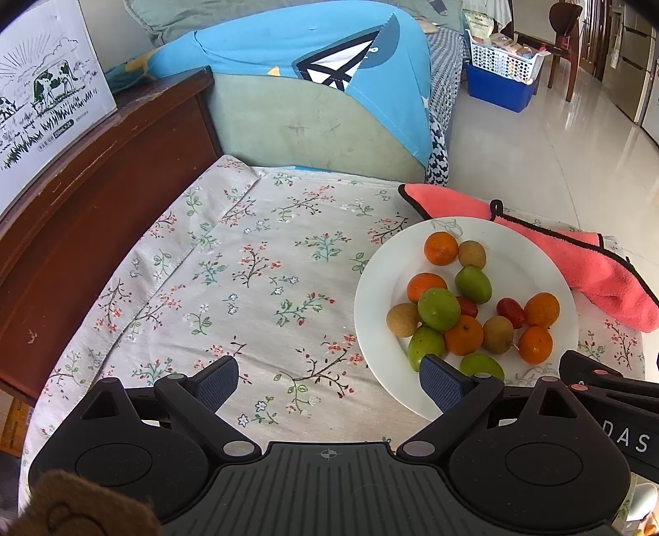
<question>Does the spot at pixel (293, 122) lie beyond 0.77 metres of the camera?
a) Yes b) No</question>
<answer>b) No</answer>
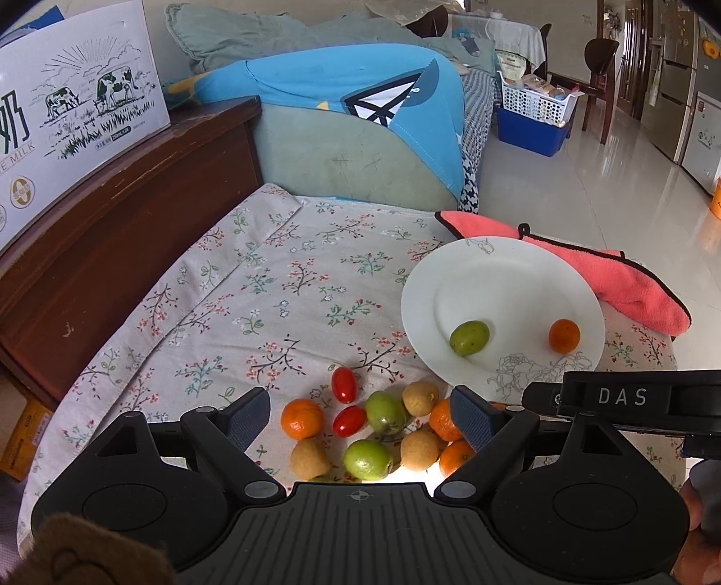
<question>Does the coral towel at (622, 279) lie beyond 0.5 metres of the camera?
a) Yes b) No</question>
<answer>b) No</answer>
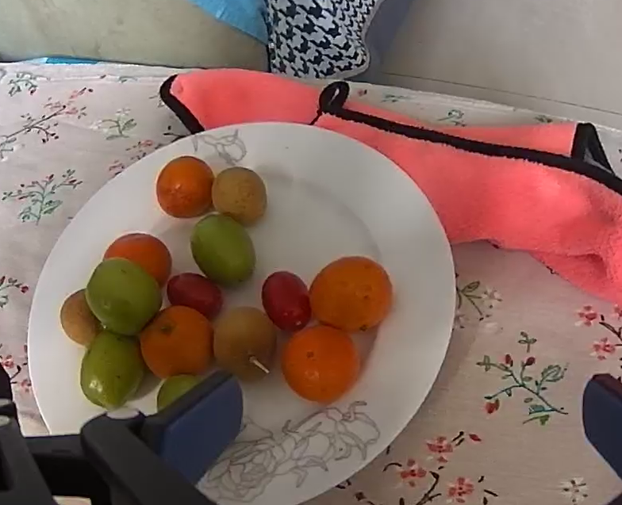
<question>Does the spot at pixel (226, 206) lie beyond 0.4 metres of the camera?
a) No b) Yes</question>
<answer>a) No</answer>
